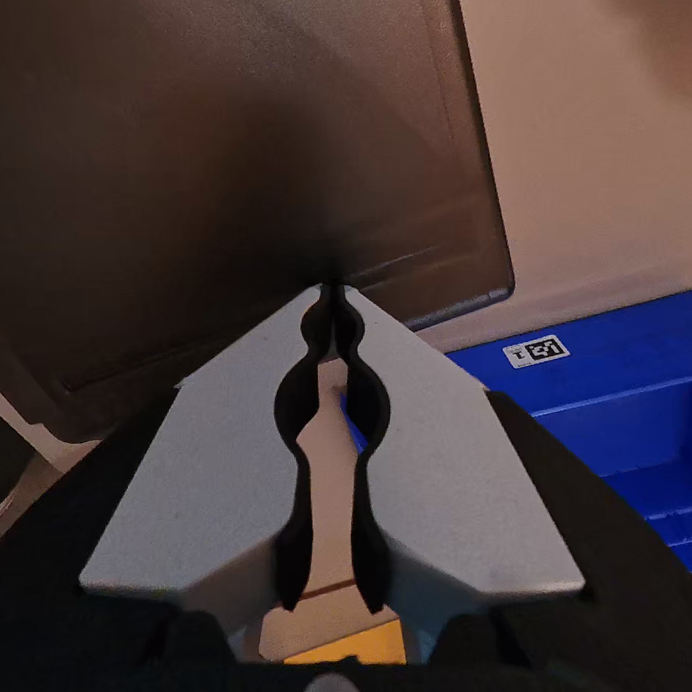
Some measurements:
[request] Of the blue bin at (659, 430) and the table at (590, 113), is the latter farther from the camera? Yes or no?
[reply] No
[request] the camera and pixel (571, 313) more than 60 cm apart? Yes or no?
[reply] No
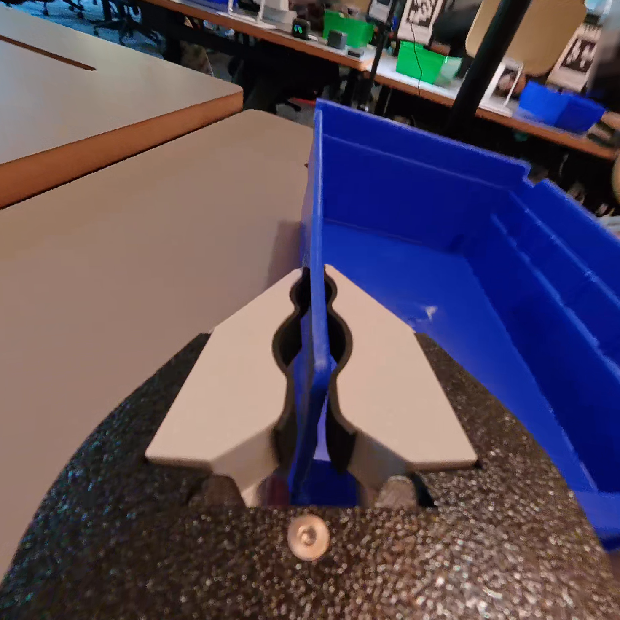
[request] Of pixel (290, 61) and the grey table at (103, 315), is the latter farther from the camera? Yes or no?
[reply] No
[request] the camera and pixel (84, 12) more than 1000 cm apart? Yes or no?
[reply] No
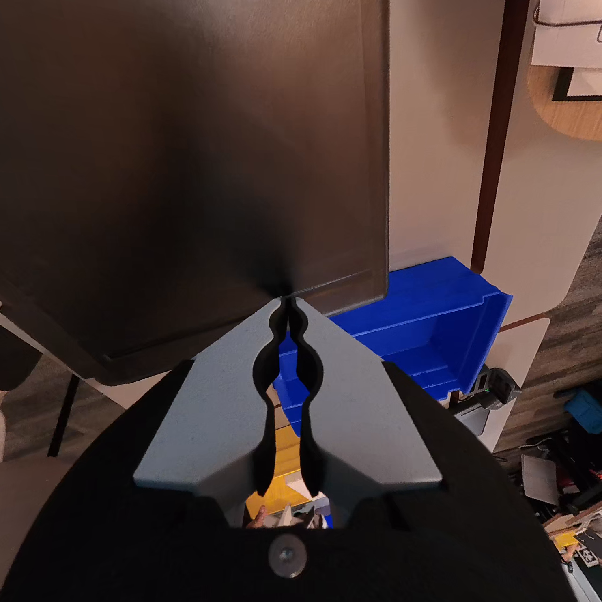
[request] Of the pale bench at (441, 149) and pixel (155, 559), is the latter farther from the camera? Yes or no?
[reply] No
[request] the camera and pixel (31, 185) more than 20 cm apart? Yes or no?
[reply] No
